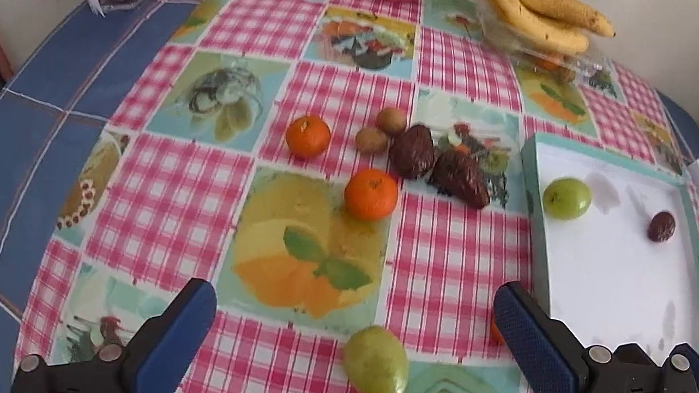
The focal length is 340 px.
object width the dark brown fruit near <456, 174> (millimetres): 32
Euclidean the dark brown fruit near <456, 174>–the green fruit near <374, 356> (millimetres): 149
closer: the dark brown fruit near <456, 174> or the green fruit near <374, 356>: green fruit
